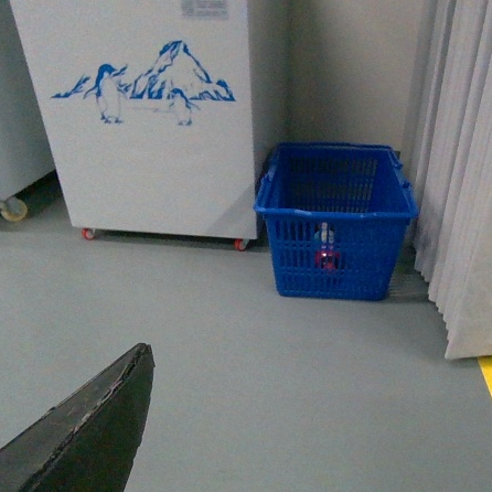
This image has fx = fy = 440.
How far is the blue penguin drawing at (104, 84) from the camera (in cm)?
96.6
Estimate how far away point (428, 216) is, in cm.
99.3
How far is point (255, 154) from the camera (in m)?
1.02
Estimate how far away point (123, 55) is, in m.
0.92
